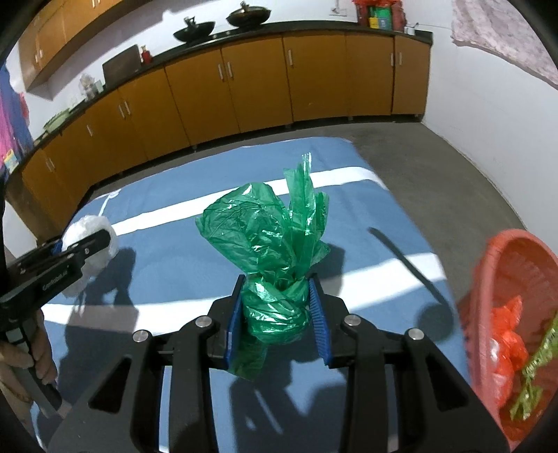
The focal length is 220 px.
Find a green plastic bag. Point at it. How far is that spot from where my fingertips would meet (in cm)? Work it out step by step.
Where the fingertips would meet: at (280, 286), depth ≈ 12.9 cm
Green plastic bag: at (272, 239), depth ≈ 10.2 cm
Ahead = object depth - fingertip depth = 10.2 - 12.9 = -2.7 cm
Right of the fingertips ≈ -0.4 cm
Down from the fingertips ≈ -3.1 cm
Distance = √(ahead² + right² + down²) = √((-2.7)² + (-0.4)² + (-3.1)²) = 4.1 cm
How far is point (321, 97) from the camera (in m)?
1.228
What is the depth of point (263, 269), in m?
0.101
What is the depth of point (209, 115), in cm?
123.2
